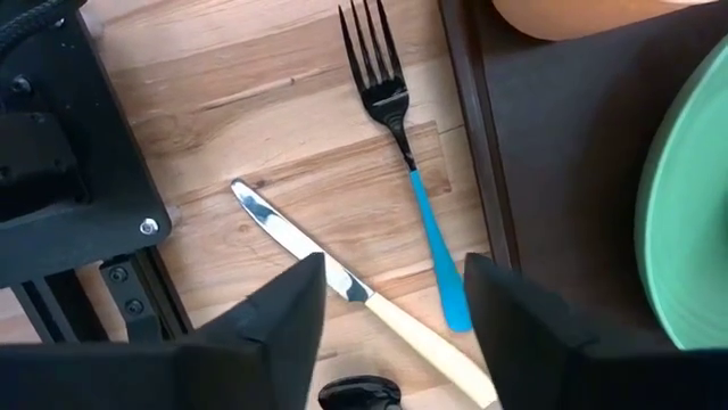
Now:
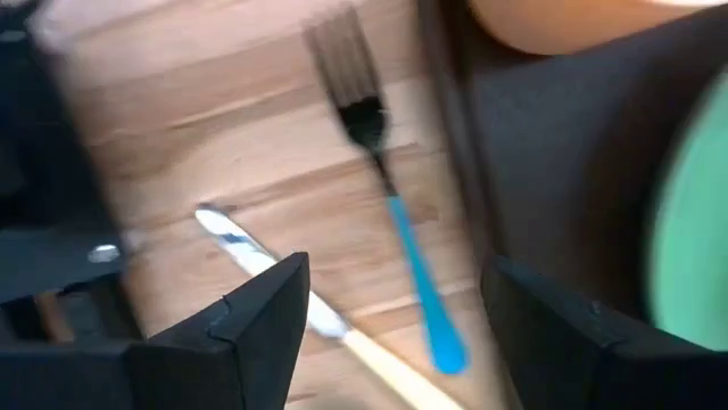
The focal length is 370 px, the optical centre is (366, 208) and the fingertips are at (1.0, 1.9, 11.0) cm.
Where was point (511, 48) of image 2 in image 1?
[522, 33]
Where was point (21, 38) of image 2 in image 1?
[61, 23]
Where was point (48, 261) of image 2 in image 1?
[92, 235]
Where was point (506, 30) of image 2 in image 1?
[520, 17]
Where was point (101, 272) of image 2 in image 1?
[141, 245]
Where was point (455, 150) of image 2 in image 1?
[468, 129]
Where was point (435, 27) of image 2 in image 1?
[453, 13]
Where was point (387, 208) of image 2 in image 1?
[406, 182]
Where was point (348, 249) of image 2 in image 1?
[370, 220]
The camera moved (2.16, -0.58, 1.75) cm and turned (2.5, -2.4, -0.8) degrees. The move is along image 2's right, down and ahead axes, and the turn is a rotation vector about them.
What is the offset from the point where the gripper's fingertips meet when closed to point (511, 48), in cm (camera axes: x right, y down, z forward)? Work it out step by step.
Match in image 1: (522, 33)
Lens distortion: small
Without the rotation = (522, 33) rotated by (-2.5, 2.4, 0.8) degrees = (540, 52)
Shift in x = 540 - 511 = 29 px
Pixels from centre = 540 - 366 = 174 px
Depth = (focal length * move right - pixels from centre * move ahead) / shift = (370 * 2.16 - 174 * 1.75) / 29 = (799.2 - 304.5) / 29 = 494.7 / 29 = 17.1 cm
Right of the camera = (x - centre x) * depth / focal length = (511 - 366) * 17.1 / 370 = 6.7 cm
Down from the camera = (y - centre y) * depth / focal length = (48 - 208) * 17.1 / 370 = -7.4 cm
From the fingertips = (right, down, depth) - fingertips = (6.7, -7.4, 17.1) - (1.0, 1.9, 11.0) = (5.7, -9.3, 6.1) cm
Between the fingers? no
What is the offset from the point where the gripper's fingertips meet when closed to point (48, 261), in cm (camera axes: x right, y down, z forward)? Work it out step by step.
Match in image 1: (92, 235)
Lens distortion: small
Without the rotation = (92, 235) rotated by (-2.5, 2.4, 0.8) degrees = (114, 247)
Shift in x = 114 - 48 = 66 px
Pixels from centre = 114 - 366 = -252 px
Depth = (focal length * move right - pixels from centre * move ahead) / shift = (370 * 2.16 - (-252) * 1.75) / 66 = (799.2 - (-441)) / 66 = 1240.2 / 66 = 18.8 cm
Right of the camera: about -16.4 cm
Down from the camera: about 2.7 cm
From the fingertips = (right, down, depth) - fingertips = (-16.4, 2.7, 18.8) - (1.0, 1.9, 11.0) = (-17.4, 0.8, 7.8) cm
Between the fingers? no
